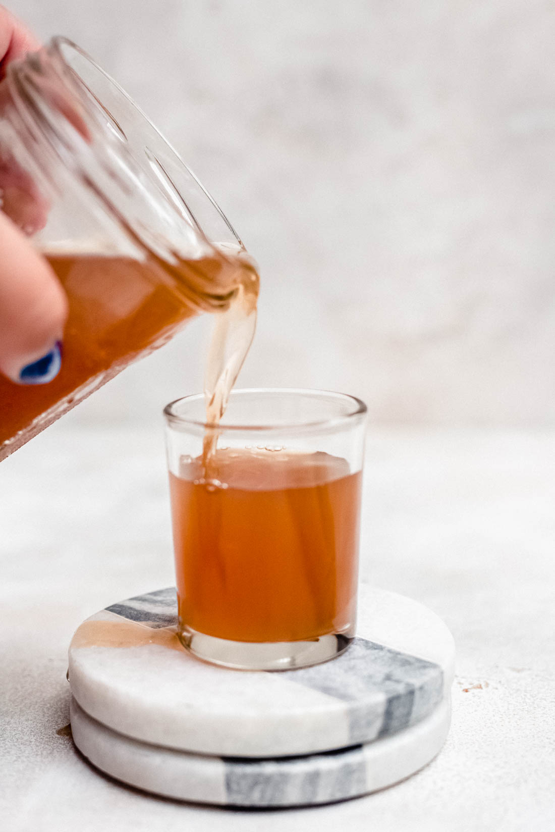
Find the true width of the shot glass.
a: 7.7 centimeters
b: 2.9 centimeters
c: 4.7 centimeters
c

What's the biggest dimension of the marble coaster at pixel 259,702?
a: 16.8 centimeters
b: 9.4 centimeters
b

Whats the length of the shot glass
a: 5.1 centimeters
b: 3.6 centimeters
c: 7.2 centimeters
c

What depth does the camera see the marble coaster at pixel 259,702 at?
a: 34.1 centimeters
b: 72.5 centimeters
a

